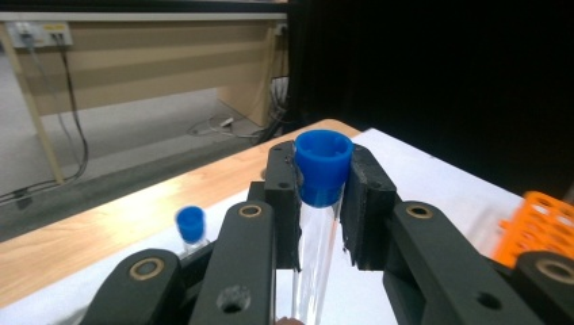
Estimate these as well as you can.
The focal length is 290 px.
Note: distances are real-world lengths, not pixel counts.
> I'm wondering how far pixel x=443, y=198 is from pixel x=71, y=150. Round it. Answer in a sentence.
The direct distance between pixel x=71, y=150 and pixel x=443, y=198 works out to 168 cm.
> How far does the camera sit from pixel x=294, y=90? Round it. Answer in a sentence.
Pixel x=294, y=90 appears at a camera distance of 146 cm.
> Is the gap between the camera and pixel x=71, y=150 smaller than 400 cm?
Yes.
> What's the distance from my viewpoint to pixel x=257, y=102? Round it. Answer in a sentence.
Along the camera's viewing axis, pixel x=257, y=102 is 194 cm out.
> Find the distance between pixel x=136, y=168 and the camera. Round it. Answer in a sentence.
From where the picture was taken, pixel x=136, y=168 is about 150 cm away.
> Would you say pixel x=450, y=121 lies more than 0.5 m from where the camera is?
Yes.
